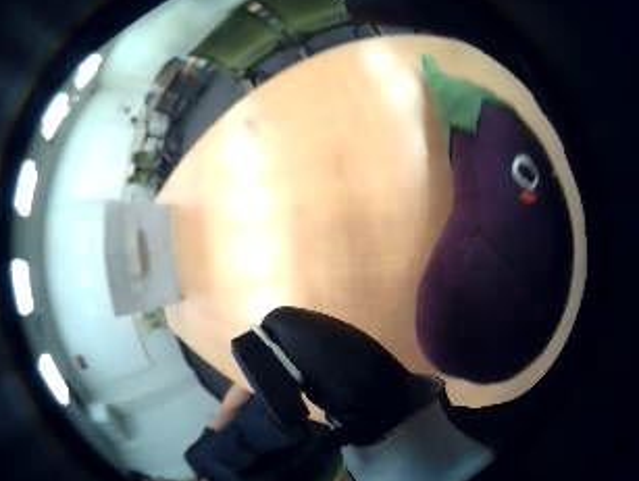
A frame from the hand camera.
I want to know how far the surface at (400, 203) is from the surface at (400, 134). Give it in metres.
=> 0.052
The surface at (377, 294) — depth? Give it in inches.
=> 4.9
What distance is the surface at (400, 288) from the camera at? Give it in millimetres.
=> 116
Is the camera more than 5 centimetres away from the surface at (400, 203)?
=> Yes.
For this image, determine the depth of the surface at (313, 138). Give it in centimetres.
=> 13.0
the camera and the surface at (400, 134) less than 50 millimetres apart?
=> No.
